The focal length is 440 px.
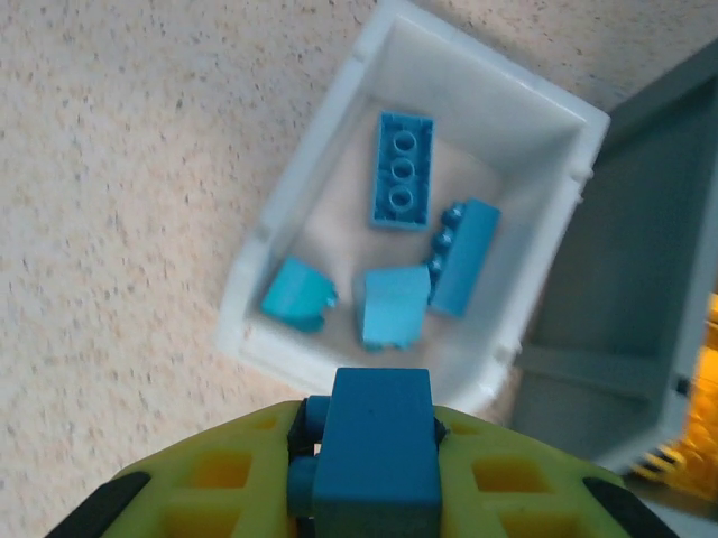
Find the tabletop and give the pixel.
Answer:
[123,179]

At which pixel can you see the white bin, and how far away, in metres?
(294,191), 0.179 metres

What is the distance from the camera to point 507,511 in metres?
0.055

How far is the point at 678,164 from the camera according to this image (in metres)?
0.189

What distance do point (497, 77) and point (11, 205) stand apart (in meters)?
0.260

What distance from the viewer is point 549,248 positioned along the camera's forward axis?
0.191 meters

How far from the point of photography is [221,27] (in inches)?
10.31

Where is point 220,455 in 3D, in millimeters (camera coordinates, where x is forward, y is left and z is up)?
(69, 22, -30)

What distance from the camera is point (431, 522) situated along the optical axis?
0.209ft

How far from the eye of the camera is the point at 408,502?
63 mm

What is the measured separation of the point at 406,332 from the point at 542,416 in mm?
83

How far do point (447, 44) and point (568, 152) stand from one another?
0.248 feet

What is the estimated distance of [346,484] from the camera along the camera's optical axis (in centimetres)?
6.6

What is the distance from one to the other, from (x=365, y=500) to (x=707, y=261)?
6.37 inches

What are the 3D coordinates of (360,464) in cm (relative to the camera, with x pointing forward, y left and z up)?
(6.9, 0.0, -3.1)

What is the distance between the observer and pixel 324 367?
20.6cm

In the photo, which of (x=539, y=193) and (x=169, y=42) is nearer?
(x=539, y=193)

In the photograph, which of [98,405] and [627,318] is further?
[98,405]

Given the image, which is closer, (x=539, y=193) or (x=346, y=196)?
(x=539, y=193)
